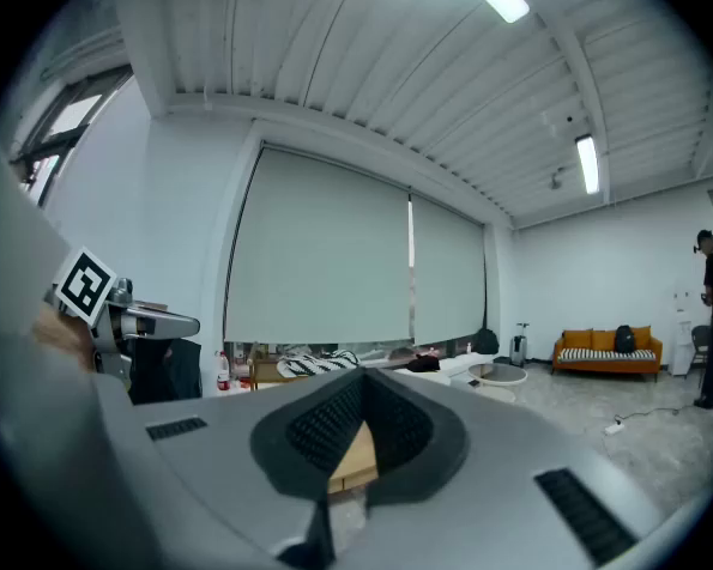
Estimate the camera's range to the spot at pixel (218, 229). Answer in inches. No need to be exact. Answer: roughly 43 inches
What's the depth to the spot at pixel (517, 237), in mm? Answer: roughly 2843 millimeters
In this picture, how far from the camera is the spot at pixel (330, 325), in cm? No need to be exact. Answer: roughly 155 centimeters
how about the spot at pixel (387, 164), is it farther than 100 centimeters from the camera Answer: yes
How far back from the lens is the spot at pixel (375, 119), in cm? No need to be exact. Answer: roughly 139 centimeters
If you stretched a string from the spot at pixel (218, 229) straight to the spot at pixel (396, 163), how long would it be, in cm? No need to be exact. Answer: roughly 181 centimeters
